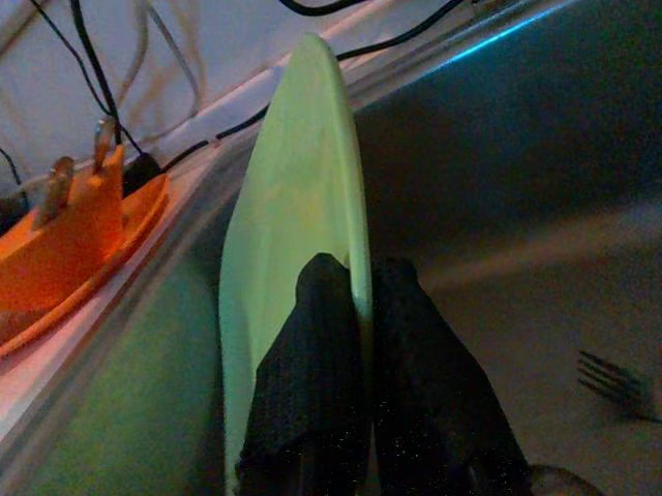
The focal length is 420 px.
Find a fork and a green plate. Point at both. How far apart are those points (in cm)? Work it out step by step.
Fork: at (635, 392), depth ≈ 24.2 cm
Green plate: at (311, 183), depth ≈ 15.2 cm
Offset in the image plane ≈ 21.5 cm
Depth offset = 24.2 − 15.2 = 9.0 cm
Total distance = √(offset in the image plane² + depth offset²) = √(21.5² + 9.0²) = 23.3 cm
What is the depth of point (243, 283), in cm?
24.6
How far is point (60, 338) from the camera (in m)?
0.277
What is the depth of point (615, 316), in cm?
27.6
